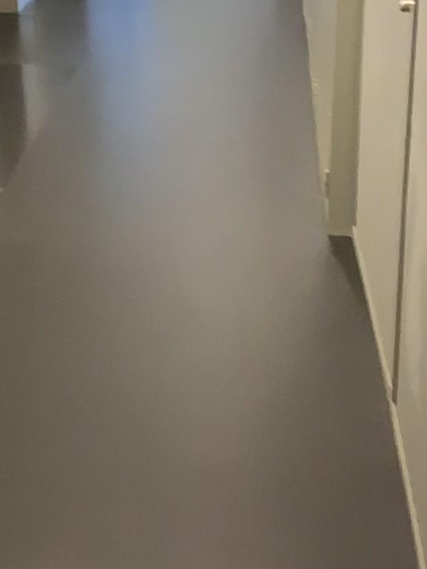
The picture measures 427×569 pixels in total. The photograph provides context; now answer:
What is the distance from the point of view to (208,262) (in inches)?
139

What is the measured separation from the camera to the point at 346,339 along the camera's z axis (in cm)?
312

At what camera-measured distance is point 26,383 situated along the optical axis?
9.54 ft

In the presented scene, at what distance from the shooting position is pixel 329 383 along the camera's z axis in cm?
292

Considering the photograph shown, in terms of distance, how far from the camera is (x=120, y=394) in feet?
9.42

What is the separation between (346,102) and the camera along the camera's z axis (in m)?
3.71

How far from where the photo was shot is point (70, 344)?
3083 mm

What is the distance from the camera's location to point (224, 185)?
407 cm
